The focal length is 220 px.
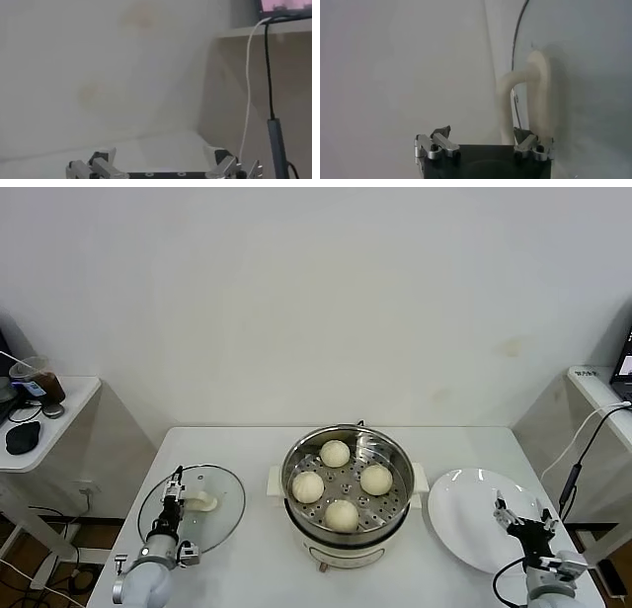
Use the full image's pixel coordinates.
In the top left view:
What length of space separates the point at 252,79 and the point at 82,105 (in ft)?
1.569

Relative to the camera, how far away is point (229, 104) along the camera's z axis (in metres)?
0.654

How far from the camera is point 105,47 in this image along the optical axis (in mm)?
550

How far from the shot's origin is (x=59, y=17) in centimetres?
51.7

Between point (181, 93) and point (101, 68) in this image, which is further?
point (181, 93)

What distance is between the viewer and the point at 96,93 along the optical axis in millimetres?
559

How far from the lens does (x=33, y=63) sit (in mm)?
516

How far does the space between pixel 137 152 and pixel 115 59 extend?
0.770ft

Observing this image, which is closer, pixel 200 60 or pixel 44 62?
pixel 44 62

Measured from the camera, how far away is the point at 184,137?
1.901ft

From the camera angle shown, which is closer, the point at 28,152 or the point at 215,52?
the point at 28,152

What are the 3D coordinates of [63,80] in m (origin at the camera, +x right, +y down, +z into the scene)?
(-0.224, -0.021, 0.537)

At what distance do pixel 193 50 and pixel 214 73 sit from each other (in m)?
0.089

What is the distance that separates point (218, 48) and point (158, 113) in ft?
0.799

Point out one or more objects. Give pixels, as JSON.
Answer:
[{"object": "cable", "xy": [270, 100]}]

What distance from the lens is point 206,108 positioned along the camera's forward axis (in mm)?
639

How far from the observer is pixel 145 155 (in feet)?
1.640

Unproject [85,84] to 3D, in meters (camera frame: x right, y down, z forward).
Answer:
(-0.175, -0.011, 0.550)
